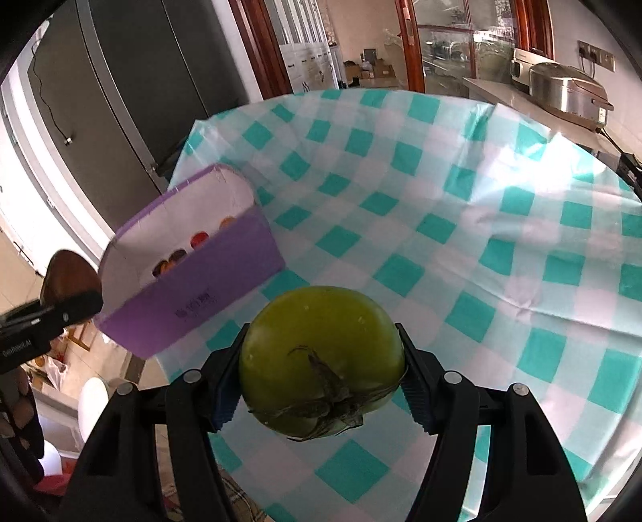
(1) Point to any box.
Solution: column 208, row 297
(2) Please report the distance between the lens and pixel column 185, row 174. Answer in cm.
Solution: Around 44.6 cm
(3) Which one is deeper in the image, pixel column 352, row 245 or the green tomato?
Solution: Pixel column 352, row 245
